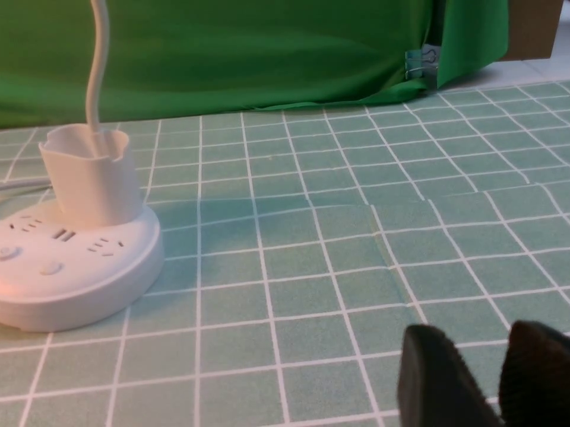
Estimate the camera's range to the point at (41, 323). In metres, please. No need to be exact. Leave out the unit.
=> 0.34
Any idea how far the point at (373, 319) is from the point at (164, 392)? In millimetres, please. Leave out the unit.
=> 137
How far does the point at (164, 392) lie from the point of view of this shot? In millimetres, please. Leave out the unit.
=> 307
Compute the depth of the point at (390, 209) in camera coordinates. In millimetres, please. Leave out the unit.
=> 453
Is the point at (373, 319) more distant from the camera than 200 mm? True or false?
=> true
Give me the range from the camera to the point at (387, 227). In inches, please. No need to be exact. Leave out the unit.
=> 17
